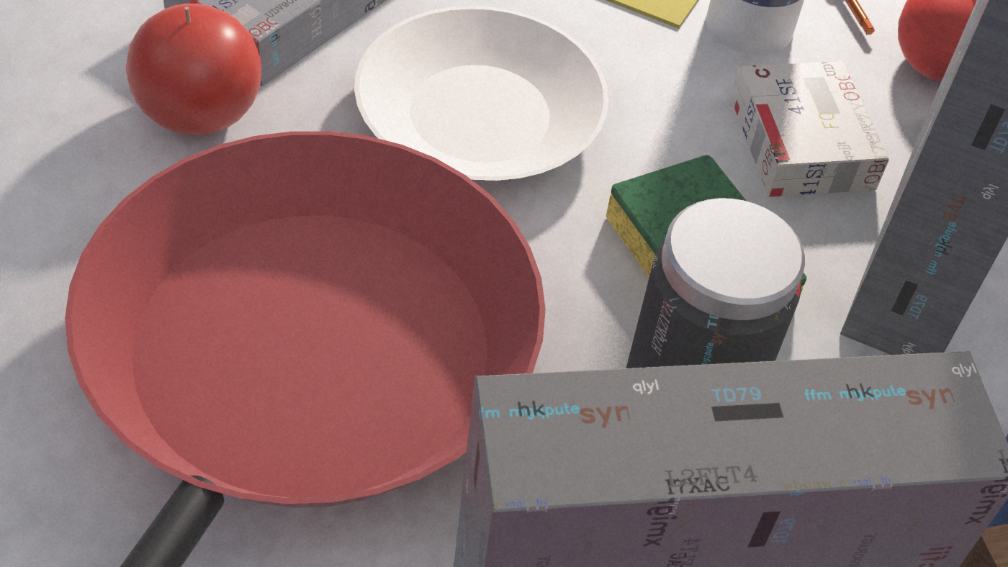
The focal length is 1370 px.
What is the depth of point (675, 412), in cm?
52.6
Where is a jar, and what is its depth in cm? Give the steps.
Position in the image: (719, 288)
Edges: (649, 275), (794, 312)
Size in the image = √((794 − 649)² + (312 − 275)²) = 150 px
Real size ≈ 6.7 cm
Depth = focal length × real size / size in the image = 1370 × 6.7 / 150 = 61.2 cm
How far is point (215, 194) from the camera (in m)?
0.761
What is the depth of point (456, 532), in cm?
66.7
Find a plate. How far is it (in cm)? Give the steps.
Position in the image: (482, 91)
Edges: (375, 41), (594, 138)
Size in the image = √((594 − 375)² + (138 − 41)²) = 240 px
Real size ≈ 15.3 cm
Depth = focal length × real size / size in the image = 1370 × 15.3 / 240 = 87.3 cm
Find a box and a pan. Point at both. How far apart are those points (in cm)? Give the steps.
Box: at (808, 129), depth ≈ 82.9 cm
Pan: at (297, 323), depth ≈ 73.5 cm
Offset across the image ≈ 31.6 cm
Depth offset = 82.9 − 73.5 = 9.4 cm
Distance = √(offset across the image² + depth offset²) = √(31.6² + 9.4²) = 33.0 cm
